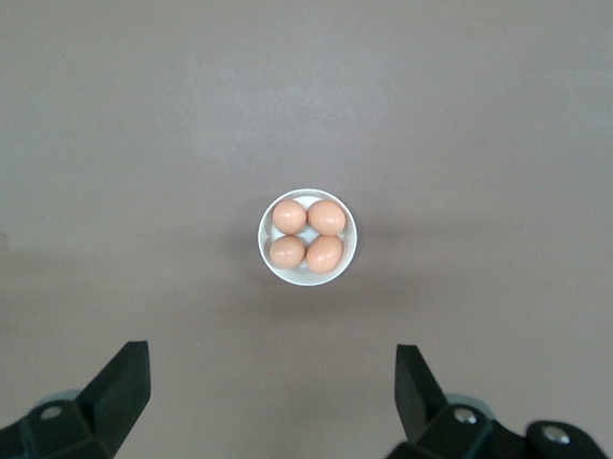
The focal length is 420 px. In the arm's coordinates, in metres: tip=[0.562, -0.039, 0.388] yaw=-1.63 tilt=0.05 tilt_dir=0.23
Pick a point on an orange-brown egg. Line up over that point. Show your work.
Orange-brown egg: at (287, 250)
Where the gripper would land: (296, 229)
Offset right in the image ≈ -0.011 m
Offset up in the image ≈ -0.026 m
Image right, in the arm's axes = (cos(yaw), sin(yaw)) = (cos(-1.63), sin(-1.63)) = (-0.059, -0.998)
Image up, in the arm's axes = (-sin(yaw), cos(yaw)) = (0.998, -0.059)
Move = offset right · image right + offset up · image up = -0.011 · (-0.059, -0.998) + (-0.026) · (0.998, -0.059) = (-0.025, 0.013) m
Goal = tip + move = (0.562, -0.039) + (-0.025, 0.013) = (0.537, -0.026) m
Distance to move = √((-0.025)² + 0.013²) = 0.028 m
Lined up already (within 0.02 m)? 0.028 ≥ 0.02, so no
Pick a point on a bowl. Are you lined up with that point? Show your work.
Bowl: at (299, 275)
Where the gripper would land: (296, 229)
Offset right in the image ≈ 0.002 m
Offset up in the image ≈ -0.059 m
Image right, in the arm's axes = (cos(yaw), sin(yaw)) = (cos(-1.63), sin(-1.63)) = (-0.059, -0.998)
Image up, in the arm's axes = (-sin(yaw), cos(yaw)) = (0.998, -0.059)
Move = offset right · image right + offset up · image up = 0.002 · (-0.059, -0.998) + (-0.059) · (0.998, -0.059) = (-0.059, 0.001) m
Goal = tip + move = (0.562, -0.039) + (-0.059, 0.001) = (0.503, -0.038) m
Distance to move = √((-0.059)² + 0.001²) = 0.059 m
Lined up (within 0.02 m)? 0.059 ≥ 0.02, so no
